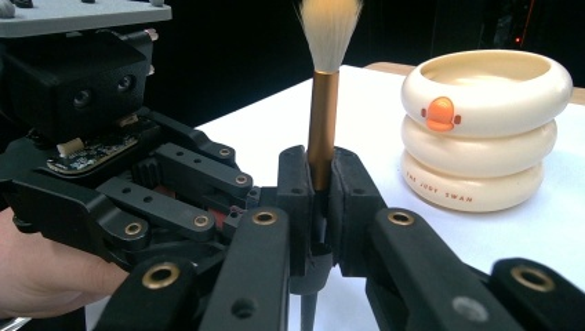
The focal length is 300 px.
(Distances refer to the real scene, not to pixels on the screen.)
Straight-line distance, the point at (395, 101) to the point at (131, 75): 36.0 centimetres.
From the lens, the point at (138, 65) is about 12.9 centimetres away.
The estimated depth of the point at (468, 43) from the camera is 135.1 centimetres.
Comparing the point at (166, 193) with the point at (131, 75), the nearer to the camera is the point at (131, 75).
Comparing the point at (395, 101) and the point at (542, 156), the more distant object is the point at (395, 101).
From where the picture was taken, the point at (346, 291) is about 19.5 centimetres away.
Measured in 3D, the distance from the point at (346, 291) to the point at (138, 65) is 17.5 centimetres.
